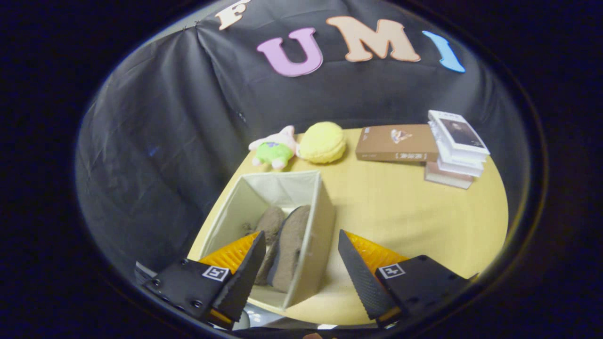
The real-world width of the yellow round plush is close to 14.7 centimetres.
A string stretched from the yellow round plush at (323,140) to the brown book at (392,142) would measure 22.7 centimetres.
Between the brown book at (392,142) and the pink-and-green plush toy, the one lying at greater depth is the pink-and-green plush toy.
